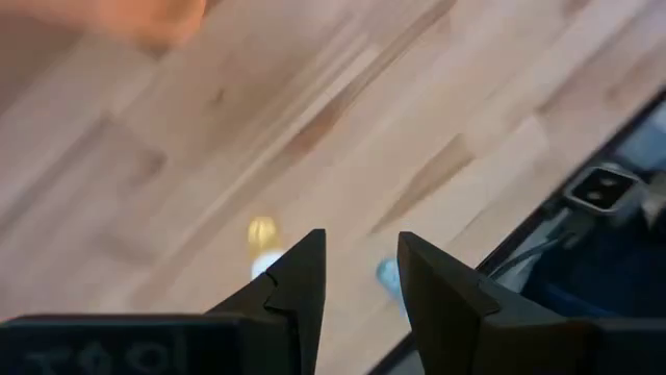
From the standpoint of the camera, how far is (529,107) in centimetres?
28.6

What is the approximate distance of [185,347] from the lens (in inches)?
1.42

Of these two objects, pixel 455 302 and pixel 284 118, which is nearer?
pixel 455 302

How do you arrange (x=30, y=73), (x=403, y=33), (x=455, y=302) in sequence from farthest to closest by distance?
(x=403, y=33) > (x=30, y=73) > (x=455, y=302)

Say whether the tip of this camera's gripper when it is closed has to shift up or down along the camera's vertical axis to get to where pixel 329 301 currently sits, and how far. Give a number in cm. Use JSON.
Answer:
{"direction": "down", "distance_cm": 7.7}

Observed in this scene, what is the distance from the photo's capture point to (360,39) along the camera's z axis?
224mm

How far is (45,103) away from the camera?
0.604ft

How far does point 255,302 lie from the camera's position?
0.06 metres

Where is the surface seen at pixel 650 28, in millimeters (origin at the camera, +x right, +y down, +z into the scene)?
(284, -146, 302)

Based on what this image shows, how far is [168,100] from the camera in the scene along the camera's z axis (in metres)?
0.20

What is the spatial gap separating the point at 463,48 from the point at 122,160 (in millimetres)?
247

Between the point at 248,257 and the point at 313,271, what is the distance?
18.9 cm

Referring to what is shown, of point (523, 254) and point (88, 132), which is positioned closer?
point (88, 132)

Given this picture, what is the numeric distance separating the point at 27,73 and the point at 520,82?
1.090 feet

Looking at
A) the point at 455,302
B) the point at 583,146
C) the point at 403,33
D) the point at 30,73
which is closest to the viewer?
the point at 455,302

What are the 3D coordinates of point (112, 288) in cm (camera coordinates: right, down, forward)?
(-15.6, 6.8, 23.4)

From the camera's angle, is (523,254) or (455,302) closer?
(455,302)

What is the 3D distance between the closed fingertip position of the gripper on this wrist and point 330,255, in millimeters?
170

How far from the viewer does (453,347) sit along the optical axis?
0.07 meters

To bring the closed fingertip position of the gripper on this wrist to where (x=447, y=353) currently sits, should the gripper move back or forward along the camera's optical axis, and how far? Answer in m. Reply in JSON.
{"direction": "back", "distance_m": 0.038}

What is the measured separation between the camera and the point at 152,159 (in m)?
0.21

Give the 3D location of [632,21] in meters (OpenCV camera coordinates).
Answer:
(0.259, -0.148, 0.292)

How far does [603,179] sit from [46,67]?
1.498ft

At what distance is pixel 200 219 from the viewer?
0.23 metres

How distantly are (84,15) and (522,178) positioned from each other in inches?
13.49

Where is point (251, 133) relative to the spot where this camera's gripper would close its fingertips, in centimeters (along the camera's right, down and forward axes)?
(-6.6, -5.7, 11.5)

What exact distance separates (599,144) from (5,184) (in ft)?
1.53
